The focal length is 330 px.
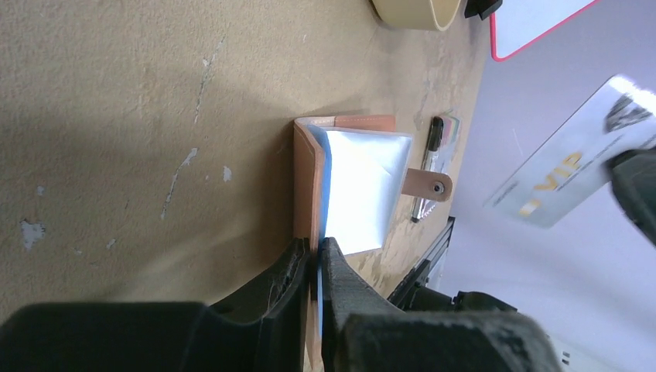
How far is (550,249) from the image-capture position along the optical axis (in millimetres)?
663

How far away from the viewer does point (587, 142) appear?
168mm

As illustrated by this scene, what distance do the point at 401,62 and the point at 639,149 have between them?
0.179m

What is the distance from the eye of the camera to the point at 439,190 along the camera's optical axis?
10.00 inches

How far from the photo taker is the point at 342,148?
0.634 ft

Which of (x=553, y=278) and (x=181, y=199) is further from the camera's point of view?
(x=553, y=278)

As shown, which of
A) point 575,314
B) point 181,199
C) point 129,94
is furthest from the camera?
point 575,314

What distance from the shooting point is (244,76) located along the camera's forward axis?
144 millimetres

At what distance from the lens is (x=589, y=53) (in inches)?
22.21

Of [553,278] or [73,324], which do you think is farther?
[553,278]

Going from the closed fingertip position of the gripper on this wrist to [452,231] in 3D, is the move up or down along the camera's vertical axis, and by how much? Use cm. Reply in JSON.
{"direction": "down", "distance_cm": 7.1}

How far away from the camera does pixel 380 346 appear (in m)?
0.030

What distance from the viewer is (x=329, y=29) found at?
0.187 metres

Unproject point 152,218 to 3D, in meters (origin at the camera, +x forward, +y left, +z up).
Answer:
(0.124, 0.068, -0.011)

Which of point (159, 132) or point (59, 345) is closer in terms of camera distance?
point (59, 345)

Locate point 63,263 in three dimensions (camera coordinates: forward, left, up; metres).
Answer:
(0.102, 0.084, -0.023)

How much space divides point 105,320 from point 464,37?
512mm

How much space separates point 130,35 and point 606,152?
0.708 ft

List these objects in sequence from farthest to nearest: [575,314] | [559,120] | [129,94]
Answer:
[575,314]
[559,120]
[129,94]

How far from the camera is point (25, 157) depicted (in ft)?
0.288

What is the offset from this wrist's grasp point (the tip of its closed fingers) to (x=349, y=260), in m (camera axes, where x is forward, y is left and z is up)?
(0.157, -0.023, -0.040)

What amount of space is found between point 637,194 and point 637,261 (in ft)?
1.903

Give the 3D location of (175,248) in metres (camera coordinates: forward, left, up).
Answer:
(0.136, 0.065, -0.024)

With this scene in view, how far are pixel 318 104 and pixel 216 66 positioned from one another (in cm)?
7.6

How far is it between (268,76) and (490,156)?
63.4 centimetres

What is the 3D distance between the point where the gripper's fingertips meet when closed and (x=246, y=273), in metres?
0.055

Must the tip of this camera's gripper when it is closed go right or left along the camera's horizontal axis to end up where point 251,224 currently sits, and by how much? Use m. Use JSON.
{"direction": "left", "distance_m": 0.035}
